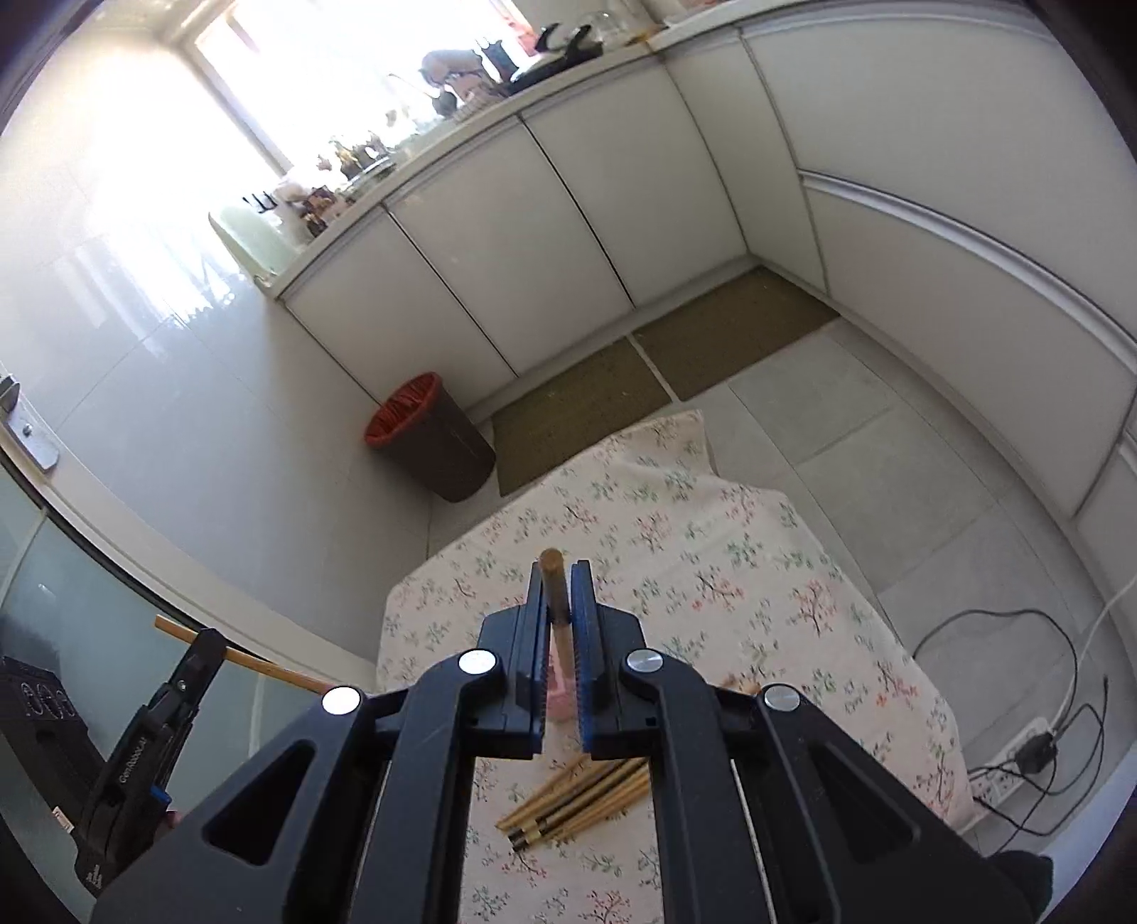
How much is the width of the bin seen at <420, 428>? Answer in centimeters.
I'd say 21.6 cm.
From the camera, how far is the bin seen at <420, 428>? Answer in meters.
Somewhere near 1.009 m.
